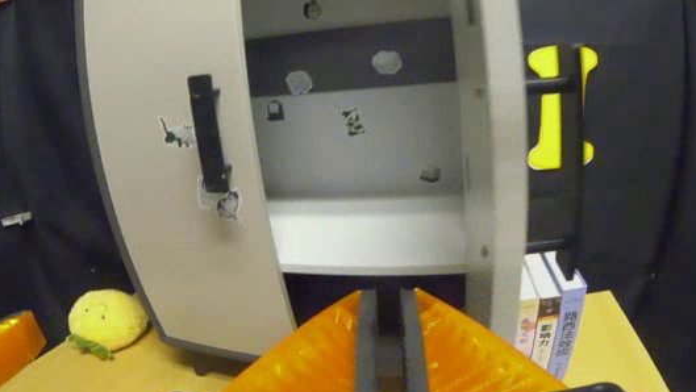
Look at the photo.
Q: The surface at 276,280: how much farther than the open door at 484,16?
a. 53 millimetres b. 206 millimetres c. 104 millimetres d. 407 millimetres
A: d
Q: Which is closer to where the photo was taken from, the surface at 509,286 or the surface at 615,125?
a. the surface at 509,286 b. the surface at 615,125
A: a
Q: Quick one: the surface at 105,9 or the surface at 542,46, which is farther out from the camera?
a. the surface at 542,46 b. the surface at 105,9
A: a
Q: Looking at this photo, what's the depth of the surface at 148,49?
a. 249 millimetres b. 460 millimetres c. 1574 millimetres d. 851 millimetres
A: b
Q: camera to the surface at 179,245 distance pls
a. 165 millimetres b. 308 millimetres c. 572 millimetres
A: c
